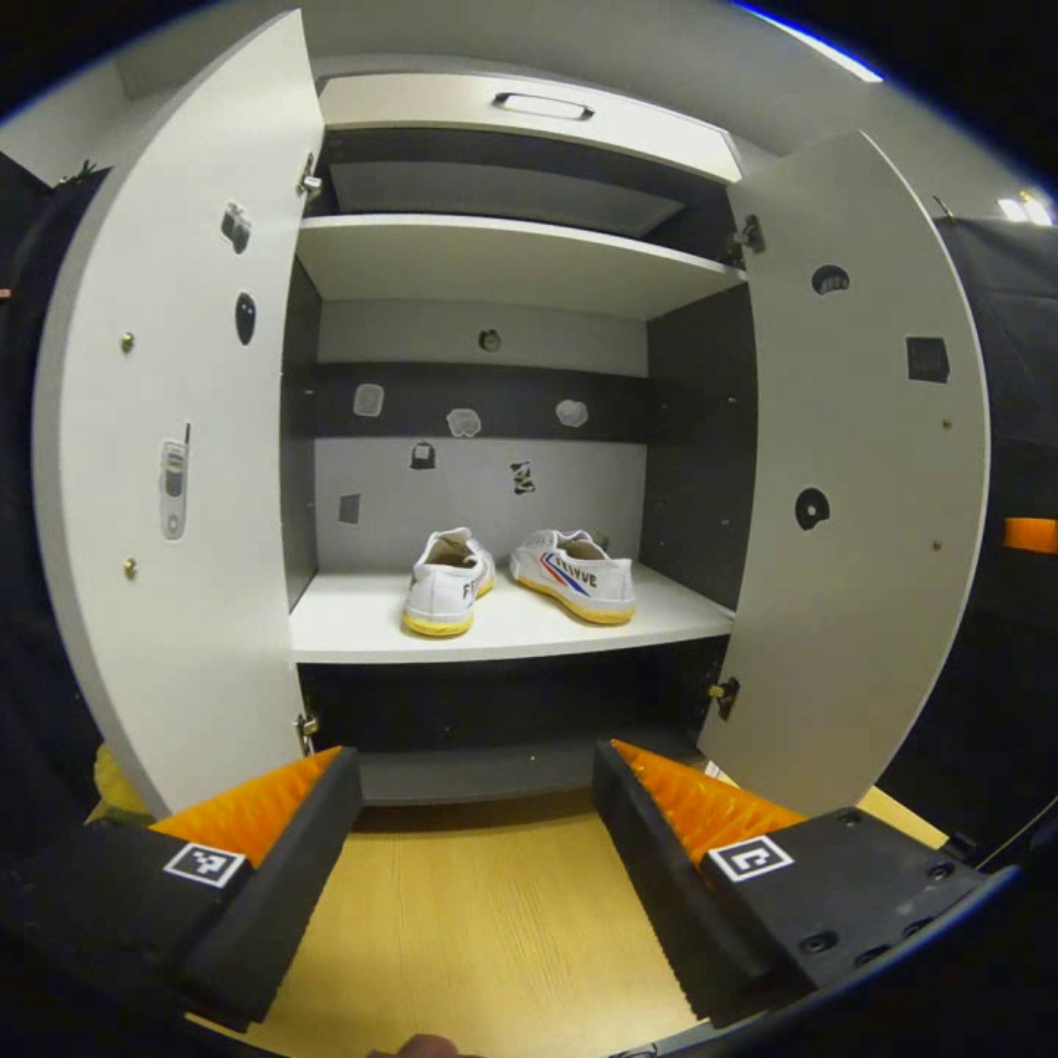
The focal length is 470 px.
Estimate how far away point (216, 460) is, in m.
0.231
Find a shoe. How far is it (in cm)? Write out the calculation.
Location: (453, 575)
Endpoints: (413, 565), (476, 598)
Apparent size = √((476 - 413)² + (598 - 565)²) = 71 px
True size ≈ 6.8 cm
Depth = focal length × true size / apparent size = 470 × 6.8 / 71 = 45.0 cm
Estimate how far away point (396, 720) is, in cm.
54.0
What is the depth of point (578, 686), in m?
0.633
